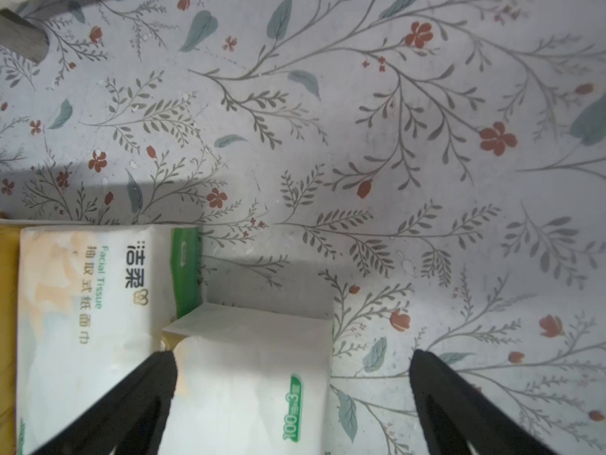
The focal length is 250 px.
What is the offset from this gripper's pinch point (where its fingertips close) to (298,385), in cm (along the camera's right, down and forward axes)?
(0.1, 1.9, 2.3)

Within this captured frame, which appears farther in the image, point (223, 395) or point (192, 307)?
point (192, 307)

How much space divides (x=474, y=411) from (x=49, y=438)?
201 millimetres

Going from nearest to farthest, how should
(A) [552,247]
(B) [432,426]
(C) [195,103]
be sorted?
(B) [432,426] < (A) [552,247] < (C) [195,103]

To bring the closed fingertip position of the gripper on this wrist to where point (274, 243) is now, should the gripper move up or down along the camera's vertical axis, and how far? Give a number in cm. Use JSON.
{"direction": "up", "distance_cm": 3.9}

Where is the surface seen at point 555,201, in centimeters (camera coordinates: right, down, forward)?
(14.5, -1.4, 15.2)

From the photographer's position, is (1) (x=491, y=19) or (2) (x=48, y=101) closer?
(1) (x=491, y=19)

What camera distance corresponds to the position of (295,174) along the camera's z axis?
0.568 ft

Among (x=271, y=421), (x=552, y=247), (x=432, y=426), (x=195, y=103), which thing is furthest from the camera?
(x=195, y=103)

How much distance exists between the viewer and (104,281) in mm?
130

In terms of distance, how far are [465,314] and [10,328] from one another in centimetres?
27.4

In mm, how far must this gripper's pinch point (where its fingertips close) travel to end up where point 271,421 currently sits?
44

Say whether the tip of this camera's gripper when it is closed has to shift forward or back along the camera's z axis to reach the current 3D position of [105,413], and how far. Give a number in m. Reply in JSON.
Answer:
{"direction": "back", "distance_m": 0.034}

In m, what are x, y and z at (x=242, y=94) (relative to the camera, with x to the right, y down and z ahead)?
(-0.044, -0.088, 0.178)

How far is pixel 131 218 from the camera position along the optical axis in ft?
0.63

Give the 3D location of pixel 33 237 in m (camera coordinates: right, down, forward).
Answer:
(-0.157, 0.005, 0.140)

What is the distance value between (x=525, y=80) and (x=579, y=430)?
189 mm

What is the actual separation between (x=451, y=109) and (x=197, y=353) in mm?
195

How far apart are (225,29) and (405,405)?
0.27m

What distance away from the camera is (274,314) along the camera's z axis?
16.9cm

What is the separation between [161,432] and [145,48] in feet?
0.76

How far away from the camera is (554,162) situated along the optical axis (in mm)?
152

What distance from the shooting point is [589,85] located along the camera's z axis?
0.15 meters

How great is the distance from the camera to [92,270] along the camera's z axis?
131 millimetres

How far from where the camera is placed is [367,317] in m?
0.17

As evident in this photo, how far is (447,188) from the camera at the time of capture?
160 millimetres
